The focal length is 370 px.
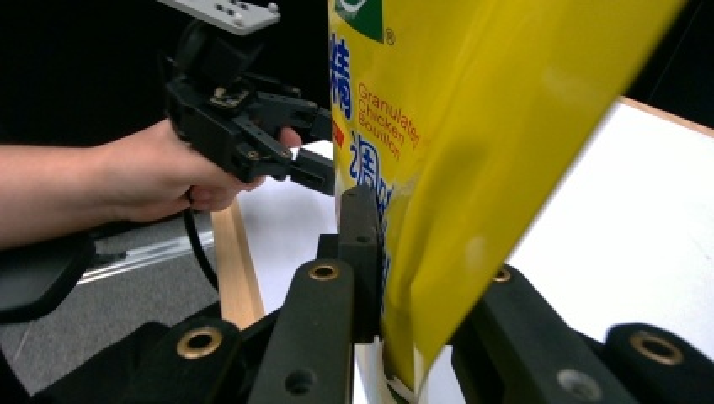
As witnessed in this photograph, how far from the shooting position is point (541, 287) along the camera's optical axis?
269 millimetres

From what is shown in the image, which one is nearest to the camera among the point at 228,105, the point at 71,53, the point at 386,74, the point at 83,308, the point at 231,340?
the point at 231,340

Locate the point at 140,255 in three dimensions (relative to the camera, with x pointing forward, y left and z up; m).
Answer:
(1.257, 0.745, -0.184)

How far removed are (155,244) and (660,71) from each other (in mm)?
1760

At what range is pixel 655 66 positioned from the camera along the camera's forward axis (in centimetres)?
113.4

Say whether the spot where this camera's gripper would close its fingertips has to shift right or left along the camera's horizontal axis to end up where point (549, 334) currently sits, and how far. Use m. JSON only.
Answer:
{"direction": "right", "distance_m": 0.021}

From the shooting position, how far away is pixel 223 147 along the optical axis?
0.23 metres

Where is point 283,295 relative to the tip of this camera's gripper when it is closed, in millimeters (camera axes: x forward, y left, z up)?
(171, 65, -66)

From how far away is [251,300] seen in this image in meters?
0.29

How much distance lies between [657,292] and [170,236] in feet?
4.53

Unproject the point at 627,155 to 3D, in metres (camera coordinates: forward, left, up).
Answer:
(0.389, -0.290, 0.049)

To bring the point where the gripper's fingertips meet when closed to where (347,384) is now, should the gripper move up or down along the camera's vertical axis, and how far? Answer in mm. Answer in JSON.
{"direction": "down", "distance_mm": 18}

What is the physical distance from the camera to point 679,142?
399mm

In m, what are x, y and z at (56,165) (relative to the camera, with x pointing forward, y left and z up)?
(0.267, 0.220, 0.026)

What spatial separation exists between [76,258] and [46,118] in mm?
810

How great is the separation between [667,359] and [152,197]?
28.2 centimetres

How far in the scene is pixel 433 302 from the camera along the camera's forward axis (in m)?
0.07

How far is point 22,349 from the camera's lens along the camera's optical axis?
39.76 inches

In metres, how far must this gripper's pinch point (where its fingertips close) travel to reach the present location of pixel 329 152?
0.34

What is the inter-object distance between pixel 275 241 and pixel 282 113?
11.6cm

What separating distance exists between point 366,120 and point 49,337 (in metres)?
1.34

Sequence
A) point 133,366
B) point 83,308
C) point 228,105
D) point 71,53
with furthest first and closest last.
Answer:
point 83,308 > point 71,53 > point 133,366 > point 228,105

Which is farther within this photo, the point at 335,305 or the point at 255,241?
the point at 255,241

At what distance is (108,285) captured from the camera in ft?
3.83

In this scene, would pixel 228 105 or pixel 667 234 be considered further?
pixel 667 234

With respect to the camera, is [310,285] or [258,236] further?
[258,236]

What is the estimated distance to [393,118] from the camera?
0.09m
